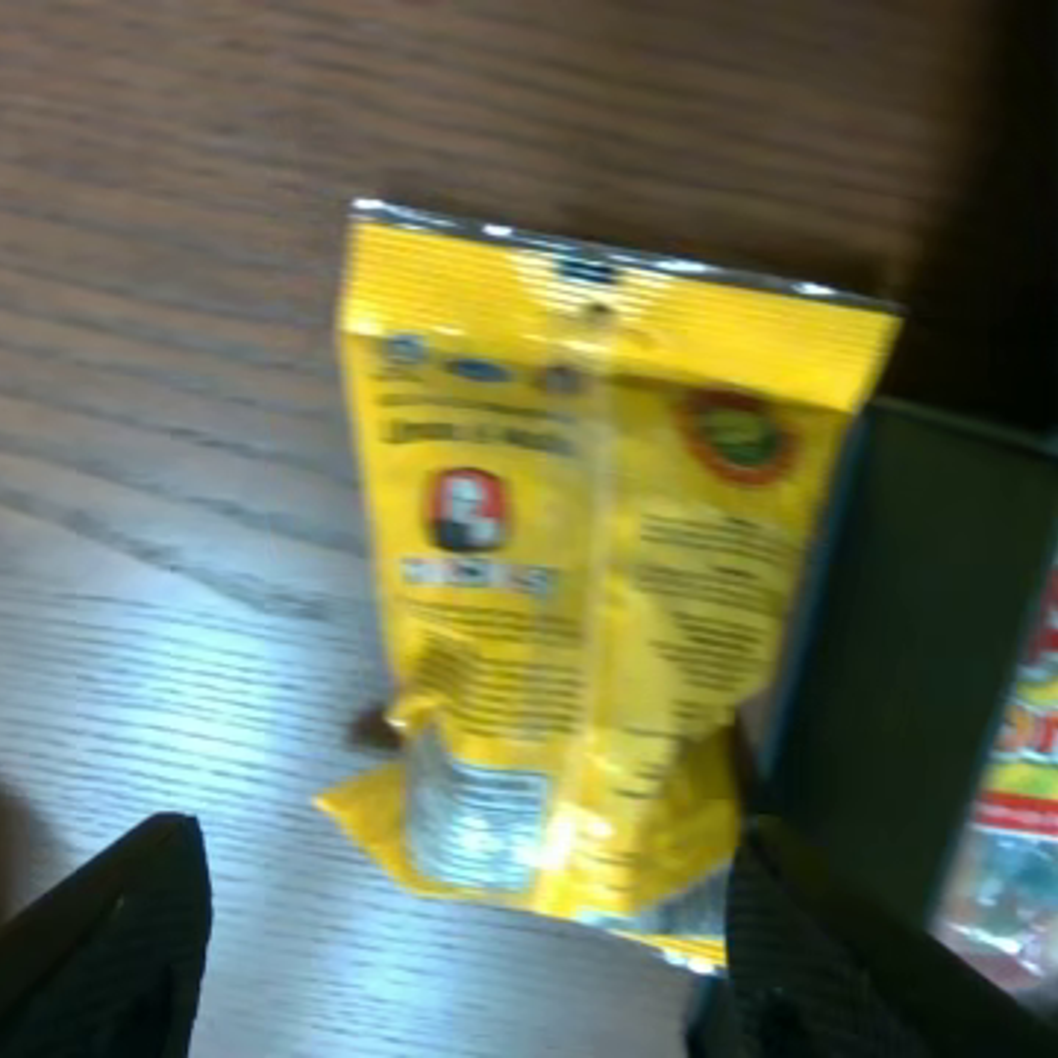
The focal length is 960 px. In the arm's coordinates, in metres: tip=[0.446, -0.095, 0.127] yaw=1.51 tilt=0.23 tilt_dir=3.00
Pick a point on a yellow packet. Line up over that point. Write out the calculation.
Yellow packet: pixel (606, 395)
Spot straight below the gripper: (449, 540)
Gap right in the image ≈ 0.032 m
Gap up in the image ≈ 0.037 m
Image right, in the arm's axes = (cos(yaw), sin(yaw)) = (cos(1.51), sin(1.51)) = (0.061, 0.998)
Image up, in the arm's axes = (-sin(yaw), cos(yaw)) = (-0.998, 0.061)
Move = gap right * image right + gap up * image up = 0.032 * (0.061, 0.998) + 0.037 * (-0.998, 0.061) = (-0.035, 0.034) m
New position = tip + move = (0.446, -0.095) + (-0.035, 0.034) = (0.411, -0.061) m
Distance to move = sqrt((-0.035)^2 + 0.034^2) = 0.049 m
Lined up before moving (within 0.02 m)? 0.049 >= 0.02, so no
